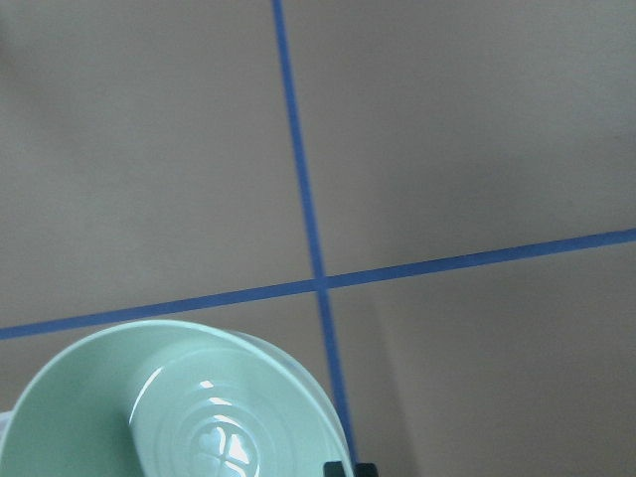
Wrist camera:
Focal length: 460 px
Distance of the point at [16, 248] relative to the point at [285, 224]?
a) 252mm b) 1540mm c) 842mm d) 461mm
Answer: a
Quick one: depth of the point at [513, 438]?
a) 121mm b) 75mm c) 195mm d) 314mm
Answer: d
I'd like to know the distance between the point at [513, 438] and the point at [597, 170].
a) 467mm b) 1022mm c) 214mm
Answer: c
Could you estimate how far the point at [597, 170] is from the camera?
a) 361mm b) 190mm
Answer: a
